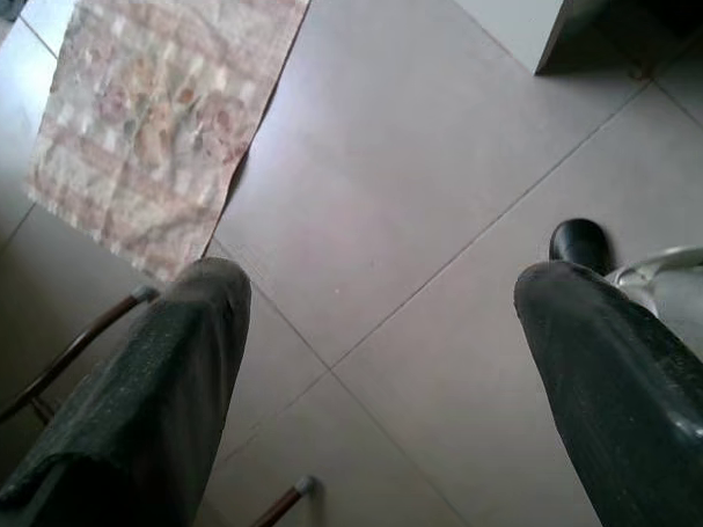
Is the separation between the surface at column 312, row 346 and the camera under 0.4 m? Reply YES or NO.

NO

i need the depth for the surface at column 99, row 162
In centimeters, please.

80.4 cm

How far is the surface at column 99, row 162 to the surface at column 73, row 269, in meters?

0.202 m

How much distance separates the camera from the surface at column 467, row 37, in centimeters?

61.4 cm

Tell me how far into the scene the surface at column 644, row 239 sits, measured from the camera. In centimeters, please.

58.3 cm

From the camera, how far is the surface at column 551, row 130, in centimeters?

59.9 cm

